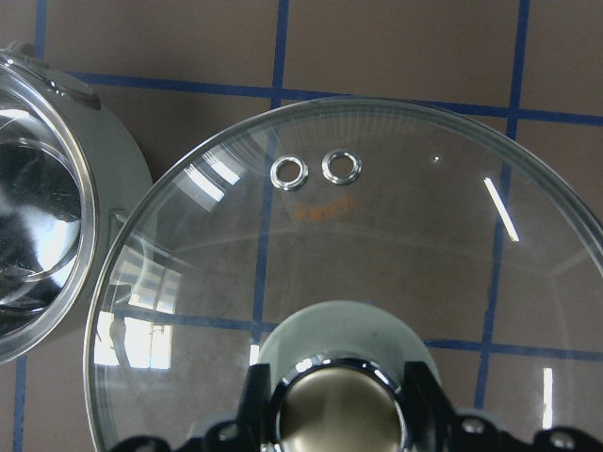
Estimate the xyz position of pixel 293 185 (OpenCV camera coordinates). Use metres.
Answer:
(-0.007, -0.019, 0.223)

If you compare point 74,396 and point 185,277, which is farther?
point 74,396

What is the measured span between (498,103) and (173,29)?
1.082ft

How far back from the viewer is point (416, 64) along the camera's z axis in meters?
0.429

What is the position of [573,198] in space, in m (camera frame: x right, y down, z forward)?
(0.112, -0.011, 0.183)

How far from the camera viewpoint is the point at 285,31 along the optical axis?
1.406ft

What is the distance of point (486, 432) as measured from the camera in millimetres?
107

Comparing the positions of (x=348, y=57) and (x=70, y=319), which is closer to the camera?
(x=70, y=319)

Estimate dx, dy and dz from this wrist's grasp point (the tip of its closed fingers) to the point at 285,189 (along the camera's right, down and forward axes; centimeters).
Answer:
(-2.2, -7.7, 6.4)

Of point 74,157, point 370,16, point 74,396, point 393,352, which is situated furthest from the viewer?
point 74,396

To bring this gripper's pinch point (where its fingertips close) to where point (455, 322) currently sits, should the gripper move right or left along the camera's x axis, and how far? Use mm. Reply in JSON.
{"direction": "right", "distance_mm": 139}

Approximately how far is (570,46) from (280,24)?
0.941 feet

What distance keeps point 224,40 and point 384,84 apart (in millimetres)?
164

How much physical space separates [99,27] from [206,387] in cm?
37.6

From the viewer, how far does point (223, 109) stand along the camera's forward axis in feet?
1.424

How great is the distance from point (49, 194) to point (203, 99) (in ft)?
0.548

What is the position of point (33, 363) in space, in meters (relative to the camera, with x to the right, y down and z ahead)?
(-0.287, 0.148, 0.453)

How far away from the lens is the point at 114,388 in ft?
0.699

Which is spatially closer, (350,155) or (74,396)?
(350,155)

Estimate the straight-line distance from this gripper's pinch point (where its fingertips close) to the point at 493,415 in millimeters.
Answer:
366

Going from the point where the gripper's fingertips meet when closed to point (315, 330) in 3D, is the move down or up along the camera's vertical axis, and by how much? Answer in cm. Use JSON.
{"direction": "up", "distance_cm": 2.2}

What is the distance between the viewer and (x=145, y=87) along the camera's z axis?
43.4cm

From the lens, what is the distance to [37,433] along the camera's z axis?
458 mm

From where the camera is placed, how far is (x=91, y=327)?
0.696 feet

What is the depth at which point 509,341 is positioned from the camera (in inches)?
17.50

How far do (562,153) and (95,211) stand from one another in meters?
0.428

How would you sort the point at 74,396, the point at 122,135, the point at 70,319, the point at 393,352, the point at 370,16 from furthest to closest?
the point at 74,396
the point at 370,16
the point at 122,135
the point at 70,319
the point at 393,352
